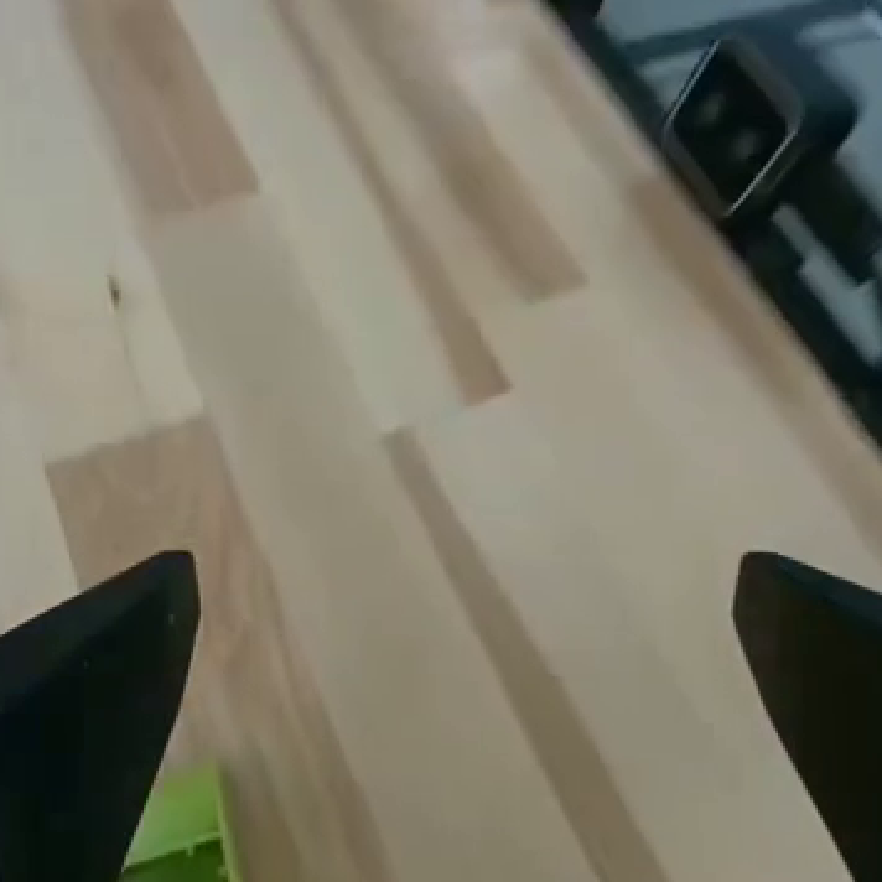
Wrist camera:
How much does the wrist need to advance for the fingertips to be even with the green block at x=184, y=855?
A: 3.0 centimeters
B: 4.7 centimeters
A
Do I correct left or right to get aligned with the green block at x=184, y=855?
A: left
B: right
A
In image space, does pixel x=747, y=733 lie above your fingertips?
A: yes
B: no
B
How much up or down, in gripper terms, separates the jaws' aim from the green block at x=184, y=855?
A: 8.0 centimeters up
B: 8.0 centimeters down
B
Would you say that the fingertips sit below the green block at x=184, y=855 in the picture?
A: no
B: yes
A
